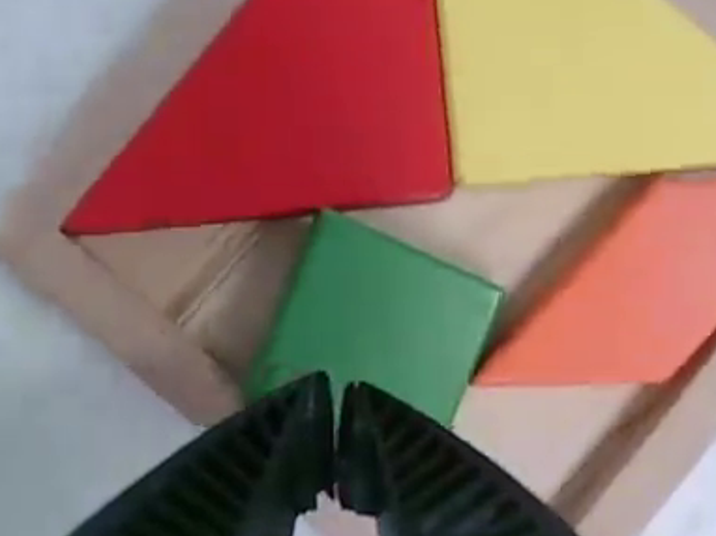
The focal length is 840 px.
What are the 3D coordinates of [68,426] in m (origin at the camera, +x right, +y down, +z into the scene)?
(-0.053, 0.029, 0.156)

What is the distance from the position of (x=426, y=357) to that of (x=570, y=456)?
35mm

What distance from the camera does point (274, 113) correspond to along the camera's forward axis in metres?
0.149

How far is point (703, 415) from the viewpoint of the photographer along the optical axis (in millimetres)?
150

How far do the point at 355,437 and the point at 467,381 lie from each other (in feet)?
0.130

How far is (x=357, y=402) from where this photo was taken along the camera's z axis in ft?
0.396

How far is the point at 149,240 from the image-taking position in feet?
0.511

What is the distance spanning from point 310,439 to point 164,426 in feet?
0.165

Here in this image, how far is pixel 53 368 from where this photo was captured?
0.513 feet

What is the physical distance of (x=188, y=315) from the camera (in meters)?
0.156

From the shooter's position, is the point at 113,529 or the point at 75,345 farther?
the point at 75,345

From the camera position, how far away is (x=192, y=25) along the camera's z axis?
15.0 cm

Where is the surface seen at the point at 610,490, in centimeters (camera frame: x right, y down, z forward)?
(4.5, 3.9, 14.9)

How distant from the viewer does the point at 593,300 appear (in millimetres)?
148

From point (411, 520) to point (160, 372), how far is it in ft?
0.226

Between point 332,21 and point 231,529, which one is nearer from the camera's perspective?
point 231,529

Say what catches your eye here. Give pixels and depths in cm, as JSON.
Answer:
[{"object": "red triangle", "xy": [315, 89], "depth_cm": 14.9}, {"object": "green square", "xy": [379, 317], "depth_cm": 14.8}, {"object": "yellow triangle", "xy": [576, 34], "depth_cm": 14.9}]
